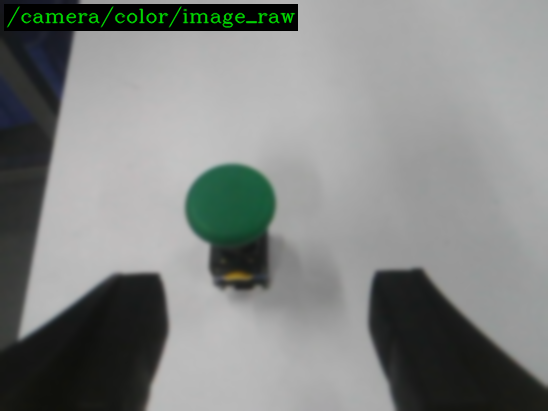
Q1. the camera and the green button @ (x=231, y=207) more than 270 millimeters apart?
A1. No.

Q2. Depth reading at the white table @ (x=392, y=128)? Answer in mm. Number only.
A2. 287

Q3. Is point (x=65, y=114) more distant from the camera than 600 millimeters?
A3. No.

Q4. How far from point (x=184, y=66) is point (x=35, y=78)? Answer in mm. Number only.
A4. 489

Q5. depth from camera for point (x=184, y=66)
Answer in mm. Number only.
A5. 324

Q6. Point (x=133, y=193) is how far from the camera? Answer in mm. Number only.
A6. 273

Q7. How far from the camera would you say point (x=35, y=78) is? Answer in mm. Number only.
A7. 688

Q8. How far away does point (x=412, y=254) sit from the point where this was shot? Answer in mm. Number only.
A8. 247

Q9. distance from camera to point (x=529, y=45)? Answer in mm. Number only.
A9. 320

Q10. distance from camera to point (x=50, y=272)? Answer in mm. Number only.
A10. 253

